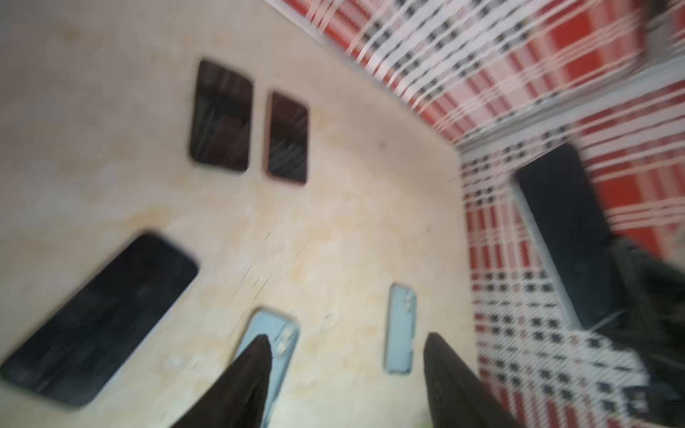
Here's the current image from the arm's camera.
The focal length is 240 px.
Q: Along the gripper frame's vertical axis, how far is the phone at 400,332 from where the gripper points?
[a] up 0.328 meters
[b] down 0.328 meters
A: [b]
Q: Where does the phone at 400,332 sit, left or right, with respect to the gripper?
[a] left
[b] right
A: [b]
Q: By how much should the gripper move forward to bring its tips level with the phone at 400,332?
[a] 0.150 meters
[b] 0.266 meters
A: [b]
